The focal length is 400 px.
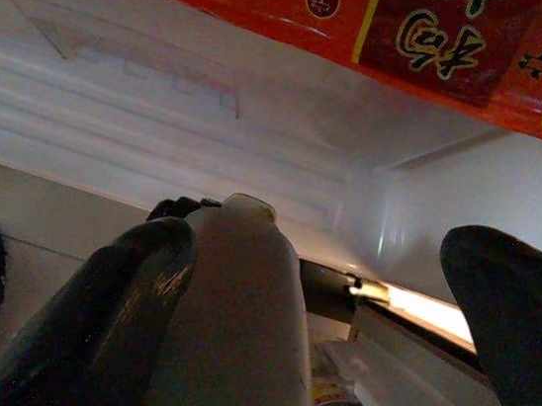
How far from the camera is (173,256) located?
89 mm

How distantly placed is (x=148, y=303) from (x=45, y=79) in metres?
0.356

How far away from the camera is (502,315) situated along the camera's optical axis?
77 millimetres

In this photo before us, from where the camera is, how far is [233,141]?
0.369m

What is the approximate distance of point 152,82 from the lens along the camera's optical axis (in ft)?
1.179

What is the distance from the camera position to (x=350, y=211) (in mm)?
394

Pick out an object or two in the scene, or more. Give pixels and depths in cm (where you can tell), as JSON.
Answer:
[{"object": "red packet", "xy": [430, 33]}, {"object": "pale bottle", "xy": [231, 329], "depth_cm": 10.1}]

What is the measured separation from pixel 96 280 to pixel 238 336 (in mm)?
44

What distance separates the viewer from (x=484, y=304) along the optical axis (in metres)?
0.083

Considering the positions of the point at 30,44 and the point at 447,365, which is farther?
the point at 30,44

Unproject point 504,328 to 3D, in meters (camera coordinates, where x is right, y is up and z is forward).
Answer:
(0.045, -0.024, 0.076)

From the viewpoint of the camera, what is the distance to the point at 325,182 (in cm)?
38.0

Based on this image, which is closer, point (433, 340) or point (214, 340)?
point (214, 340)

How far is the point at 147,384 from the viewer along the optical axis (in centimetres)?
7.9

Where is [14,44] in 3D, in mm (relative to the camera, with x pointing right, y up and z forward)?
(-223, 138, 352)

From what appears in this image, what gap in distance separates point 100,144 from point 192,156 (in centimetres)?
8.7

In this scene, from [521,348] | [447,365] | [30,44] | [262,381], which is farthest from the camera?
[30,44]

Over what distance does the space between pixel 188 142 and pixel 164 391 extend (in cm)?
30.8
